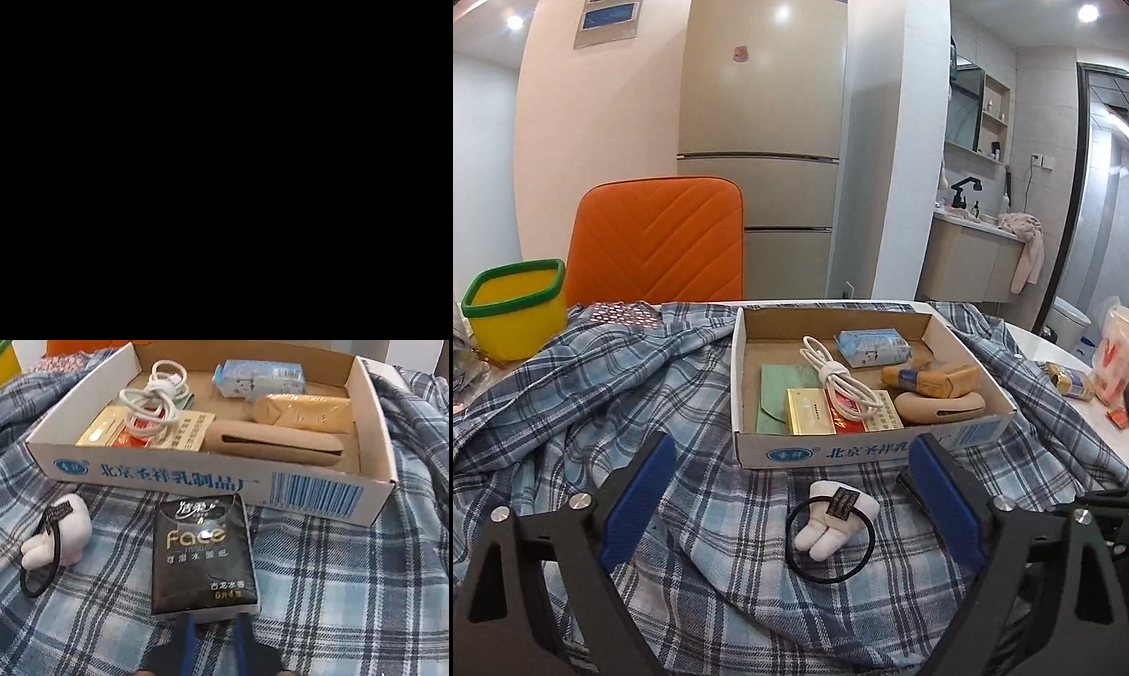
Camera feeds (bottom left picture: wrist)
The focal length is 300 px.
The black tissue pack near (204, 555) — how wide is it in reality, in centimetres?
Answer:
4.6 cm
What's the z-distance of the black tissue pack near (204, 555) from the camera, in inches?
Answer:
5.3 in
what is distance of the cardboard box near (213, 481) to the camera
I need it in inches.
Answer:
6.4 in
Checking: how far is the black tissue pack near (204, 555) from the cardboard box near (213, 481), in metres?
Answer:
0.049 m
